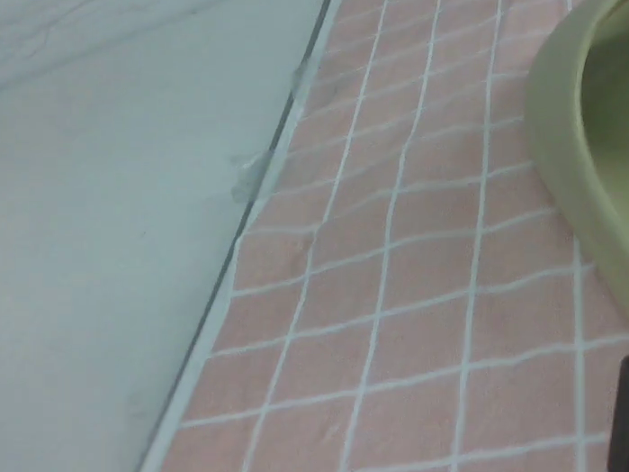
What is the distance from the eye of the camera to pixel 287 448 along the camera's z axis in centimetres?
34.7

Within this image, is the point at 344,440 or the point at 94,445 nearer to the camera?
the point at 344,440

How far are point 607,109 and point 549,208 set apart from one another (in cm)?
5.6

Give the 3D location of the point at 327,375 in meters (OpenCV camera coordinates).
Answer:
(0.006, 0.062, 0.367)

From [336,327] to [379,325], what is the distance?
0.03 meters

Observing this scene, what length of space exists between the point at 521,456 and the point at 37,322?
14.33 inches

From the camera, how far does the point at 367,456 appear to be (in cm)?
32.2

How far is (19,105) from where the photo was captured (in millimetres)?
943

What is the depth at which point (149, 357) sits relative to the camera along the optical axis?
17.98 inches

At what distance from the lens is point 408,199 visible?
0.43 meters

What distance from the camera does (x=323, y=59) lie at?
0.62 meters

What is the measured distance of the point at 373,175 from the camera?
0.47 metres

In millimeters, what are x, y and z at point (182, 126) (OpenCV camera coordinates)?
(-104, -88, 667)

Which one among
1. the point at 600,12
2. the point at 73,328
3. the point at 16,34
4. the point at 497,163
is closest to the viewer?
the point at 600,12

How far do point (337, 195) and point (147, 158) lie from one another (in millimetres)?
236

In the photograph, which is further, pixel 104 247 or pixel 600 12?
pixel 104 247

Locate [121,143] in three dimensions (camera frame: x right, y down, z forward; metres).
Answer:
(-0.160, -0.078, 0.709)

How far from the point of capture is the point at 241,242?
0.49m

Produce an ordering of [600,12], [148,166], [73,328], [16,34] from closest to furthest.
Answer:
1. [600,12]
2. [73,328]
3. [148,166]
4. [16,34]

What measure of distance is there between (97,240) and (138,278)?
0.09 m

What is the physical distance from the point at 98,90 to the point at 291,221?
437 mm

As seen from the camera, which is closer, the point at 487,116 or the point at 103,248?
the point at 487,116

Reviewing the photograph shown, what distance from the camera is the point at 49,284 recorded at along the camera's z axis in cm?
58.2
